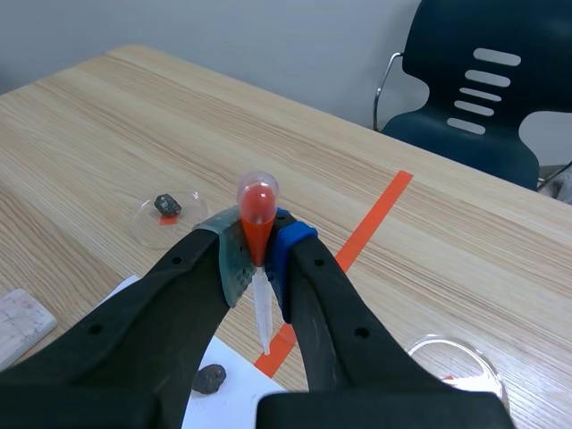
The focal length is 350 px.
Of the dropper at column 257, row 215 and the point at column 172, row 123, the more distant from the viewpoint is the point at column 172, row 123.
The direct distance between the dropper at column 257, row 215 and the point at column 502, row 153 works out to 1046 mm.
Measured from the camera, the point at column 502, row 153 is 949 mm away.
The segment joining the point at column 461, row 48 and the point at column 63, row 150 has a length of 901 mm.
